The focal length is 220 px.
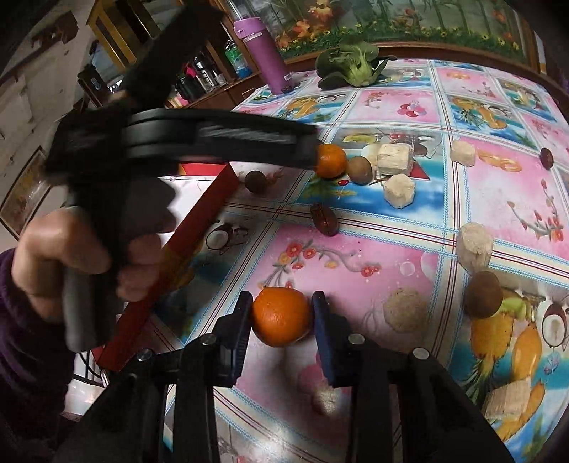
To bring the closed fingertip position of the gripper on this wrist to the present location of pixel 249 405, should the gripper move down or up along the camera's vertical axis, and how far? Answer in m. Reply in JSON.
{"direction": "down", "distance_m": 0.061}

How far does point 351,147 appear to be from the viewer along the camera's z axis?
0.206 m

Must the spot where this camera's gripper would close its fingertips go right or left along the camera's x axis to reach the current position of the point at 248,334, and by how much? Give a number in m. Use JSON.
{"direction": "left", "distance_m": 0.017}

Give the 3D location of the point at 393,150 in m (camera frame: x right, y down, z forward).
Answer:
(0.087, -0.071, 0.146)

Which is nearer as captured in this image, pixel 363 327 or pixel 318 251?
pixel 363 327

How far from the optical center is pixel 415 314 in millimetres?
99

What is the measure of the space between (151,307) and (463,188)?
297 millimetres

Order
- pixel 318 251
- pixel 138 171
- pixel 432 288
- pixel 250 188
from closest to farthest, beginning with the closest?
1. pixel 138 171
2. pixel 432 288
3. pixel 318 251
4. pixel 250 188

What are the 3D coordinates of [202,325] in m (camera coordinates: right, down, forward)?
(-0.061, 0.065, 0.151)

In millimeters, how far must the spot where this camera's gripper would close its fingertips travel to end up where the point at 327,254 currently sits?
43

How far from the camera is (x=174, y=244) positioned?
0.190 m

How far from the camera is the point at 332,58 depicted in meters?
0.267

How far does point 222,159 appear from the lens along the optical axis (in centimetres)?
8.4

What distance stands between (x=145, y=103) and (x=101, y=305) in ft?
0.353

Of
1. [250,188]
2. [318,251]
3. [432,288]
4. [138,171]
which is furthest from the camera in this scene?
[250,188]

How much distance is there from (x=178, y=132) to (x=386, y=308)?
13.1 cm

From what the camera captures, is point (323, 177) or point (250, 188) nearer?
point (323, 177)

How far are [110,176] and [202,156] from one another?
39 mm

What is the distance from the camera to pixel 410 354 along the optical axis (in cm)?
6.4

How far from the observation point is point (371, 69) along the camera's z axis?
0.273 meters

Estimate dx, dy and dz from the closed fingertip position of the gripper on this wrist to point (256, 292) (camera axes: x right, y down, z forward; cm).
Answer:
(-1.9, 0.0, 2.1)

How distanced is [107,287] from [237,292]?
92 mm

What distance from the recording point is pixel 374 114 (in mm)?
231

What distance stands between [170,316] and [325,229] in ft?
0.494

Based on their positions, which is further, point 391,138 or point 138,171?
point 391,138

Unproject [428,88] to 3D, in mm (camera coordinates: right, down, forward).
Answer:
(240, -249, 232)

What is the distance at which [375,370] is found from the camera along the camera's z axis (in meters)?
0.058
